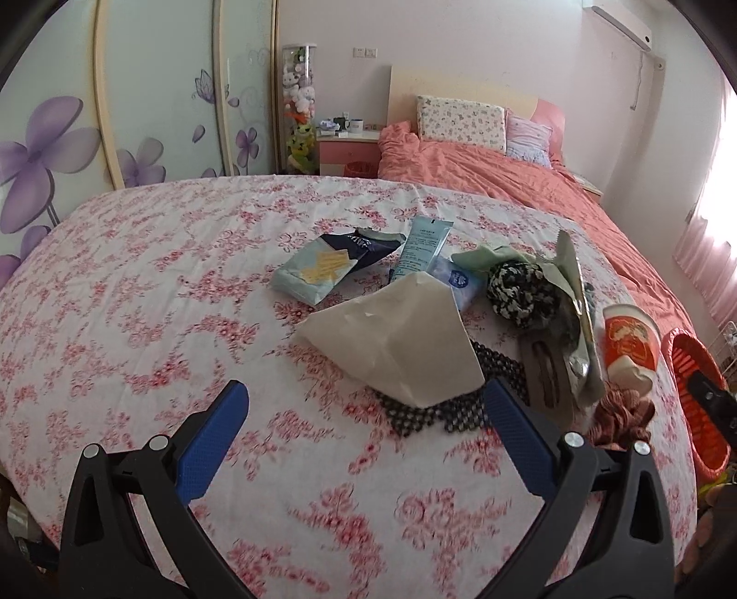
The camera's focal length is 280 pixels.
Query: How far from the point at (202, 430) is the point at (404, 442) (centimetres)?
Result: 12.4 cm
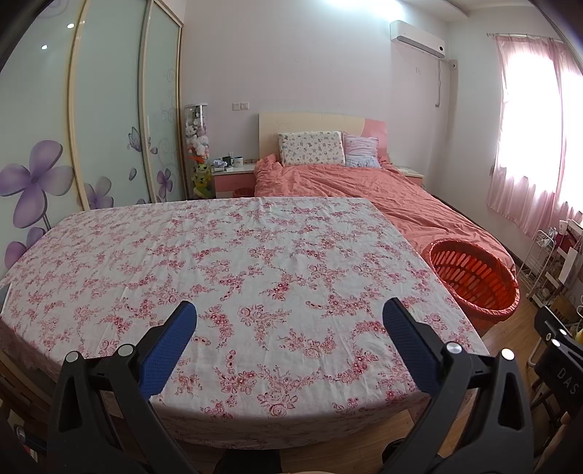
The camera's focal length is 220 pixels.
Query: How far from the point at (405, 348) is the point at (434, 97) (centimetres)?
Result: 351.7 cm
